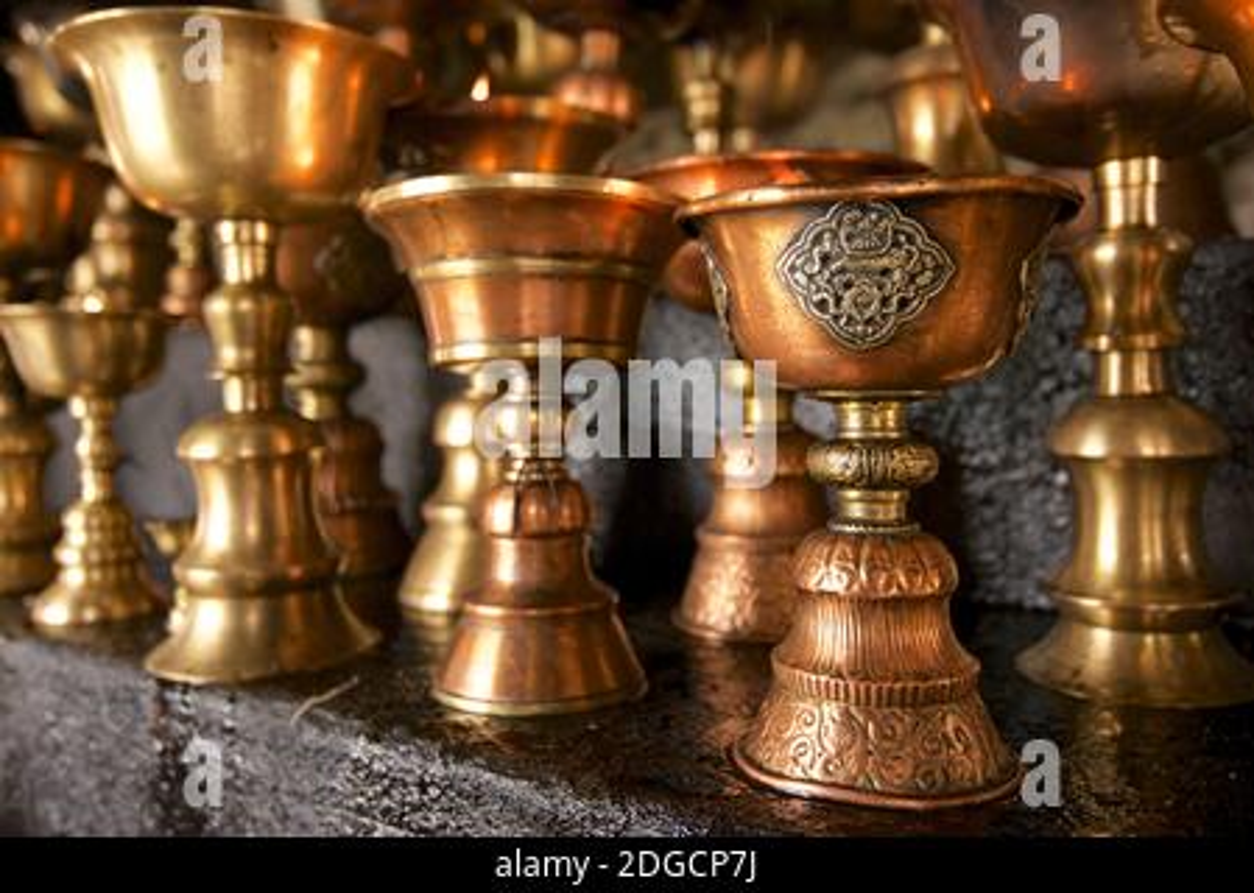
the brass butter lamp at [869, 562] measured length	6.2in
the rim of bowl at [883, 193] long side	3.7in
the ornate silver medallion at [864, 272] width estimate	1.7in
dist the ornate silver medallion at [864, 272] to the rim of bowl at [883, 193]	0.8in
